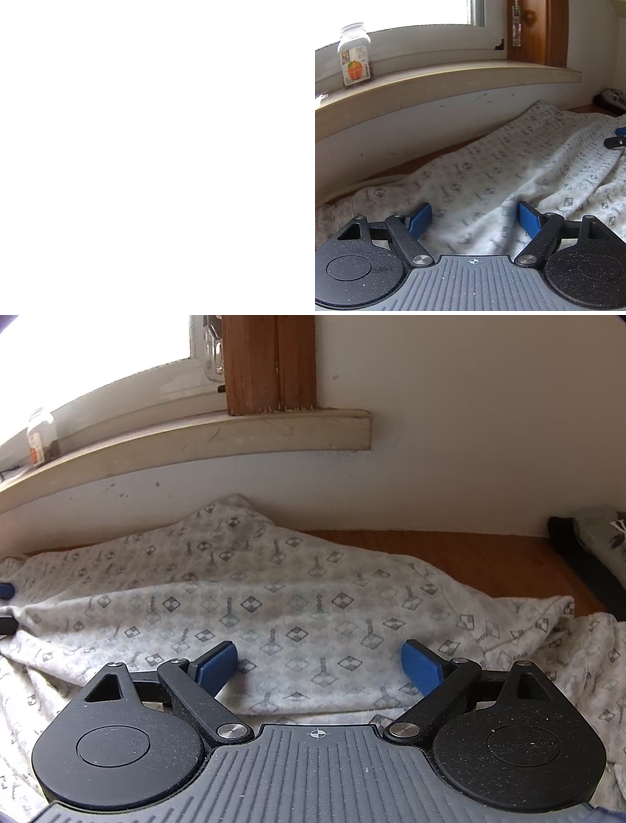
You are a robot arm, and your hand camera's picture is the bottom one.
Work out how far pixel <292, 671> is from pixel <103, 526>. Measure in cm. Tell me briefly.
Estimated: 27.4 centimetres.
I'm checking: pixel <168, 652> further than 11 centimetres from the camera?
Yes.
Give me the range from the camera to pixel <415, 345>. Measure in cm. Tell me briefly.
Somewhere near 17.3 centimetres.
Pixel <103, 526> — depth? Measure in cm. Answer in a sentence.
Its depth is about 25.7 centimetres.
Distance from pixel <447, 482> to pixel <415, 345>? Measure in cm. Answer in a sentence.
They're about 12.8 centimetres apart.
